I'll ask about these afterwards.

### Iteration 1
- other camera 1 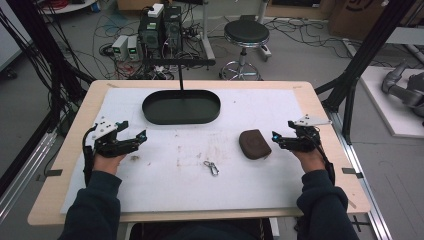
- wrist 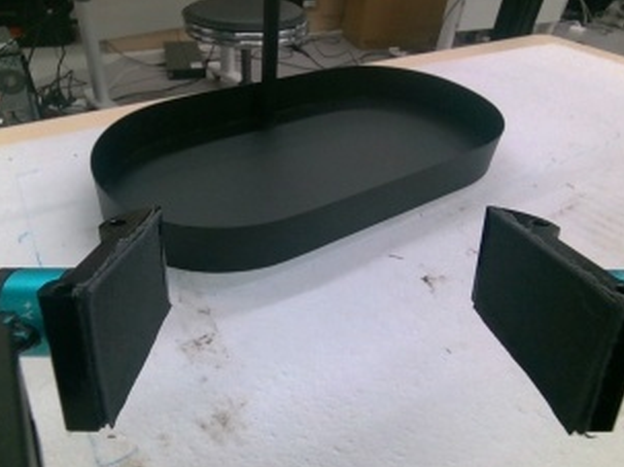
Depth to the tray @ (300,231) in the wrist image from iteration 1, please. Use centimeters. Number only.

23.2

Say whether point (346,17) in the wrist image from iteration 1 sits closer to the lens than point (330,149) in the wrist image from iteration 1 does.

no


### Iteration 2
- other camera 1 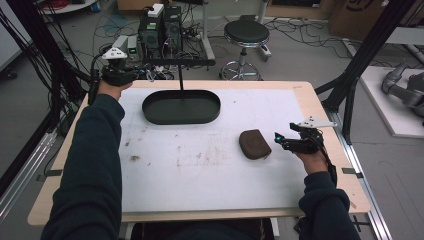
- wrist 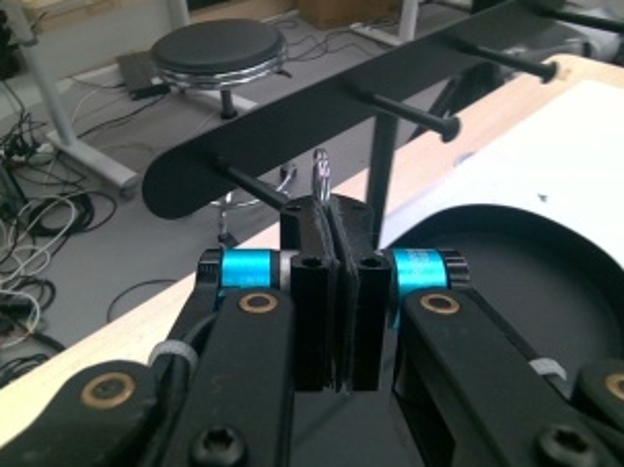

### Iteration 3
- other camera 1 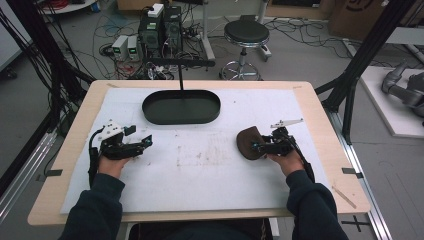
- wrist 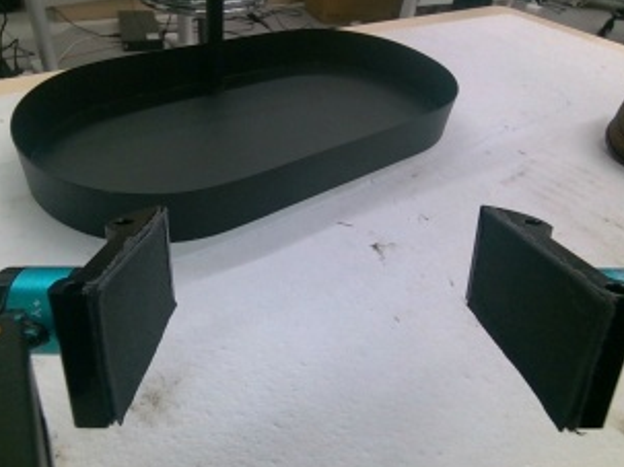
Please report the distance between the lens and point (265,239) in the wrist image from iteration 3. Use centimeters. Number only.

22.1

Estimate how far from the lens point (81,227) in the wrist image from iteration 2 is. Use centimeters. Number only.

137.6

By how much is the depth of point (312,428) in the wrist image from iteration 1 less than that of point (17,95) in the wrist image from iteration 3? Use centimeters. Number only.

14.1

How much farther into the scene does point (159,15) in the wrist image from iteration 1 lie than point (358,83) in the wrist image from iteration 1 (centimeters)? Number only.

126.2

